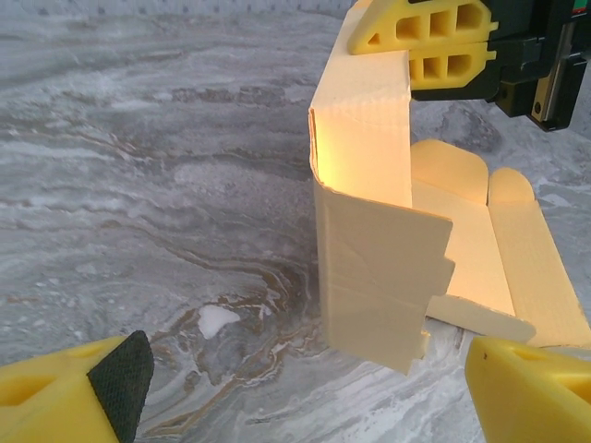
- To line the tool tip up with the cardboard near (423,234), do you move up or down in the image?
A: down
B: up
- B
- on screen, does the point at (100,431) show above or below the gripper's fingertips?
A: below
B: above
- A
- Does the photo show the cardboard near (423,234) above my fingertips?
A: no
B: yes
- B
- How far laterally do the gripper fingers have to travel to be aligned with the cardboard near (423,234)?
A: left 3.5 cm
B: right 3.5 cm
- B
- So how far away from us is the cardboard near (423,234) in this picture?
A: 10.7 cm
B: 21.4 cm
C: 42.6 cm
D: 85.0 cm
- A
